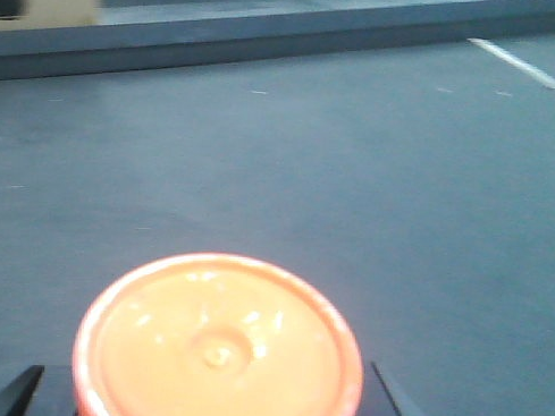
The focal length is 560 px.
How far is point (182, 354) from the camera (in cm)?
9.7
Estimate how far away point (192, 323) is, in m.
0.102
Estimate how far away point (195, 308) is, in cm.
10.5
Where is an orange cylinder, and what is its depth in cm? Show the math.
Pixel: (217, 370)
Edges: (76, 395), (360, 395)
Span in the image = 360 − 76 = 284 px
Physical span ≈ 4.6 cm
Depth = focal length × physical span ÷ span in the image = 560 × 4.6 ÷ 284 = 9.1 cm
